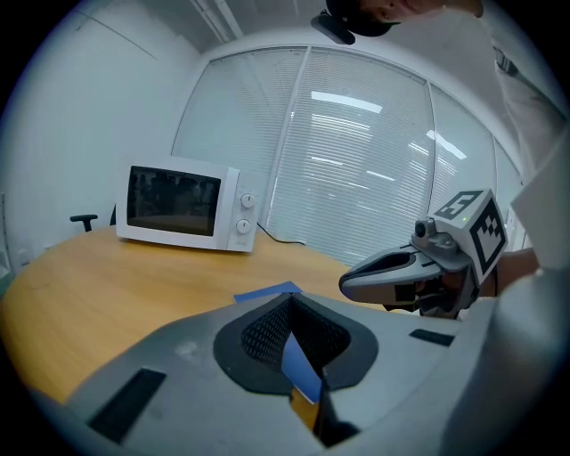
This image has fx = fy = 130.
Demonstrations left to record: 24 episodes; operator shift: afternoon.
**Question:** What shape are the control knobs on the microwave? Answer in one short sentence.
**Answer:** The knobs are round.

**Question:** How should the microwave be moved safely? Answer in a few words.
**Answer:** Unplug it, then lift with both hands.

**Question:** I need the depth offset of the surface at (341,169) relative to the white microwave at pixel (183,209), please. (Unit: cm)
**Answer:** 44.7 cm.

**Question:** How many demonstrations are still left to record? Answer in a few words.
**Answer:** 24 episodes

**Question:** Say the depth of the surface at (190,141). (Unit: cm)
**Answer:** 90.5 cm.

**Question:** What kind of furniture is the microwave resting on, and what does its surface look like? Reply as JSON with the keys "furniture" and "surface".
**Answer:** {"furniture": "table", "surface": "light brown, wood-coloured"}

**Question:** Quick sanity check: the surface at (261,127) more than 30 cm out from the camera? Yes or no?
**Answer:** Yes.

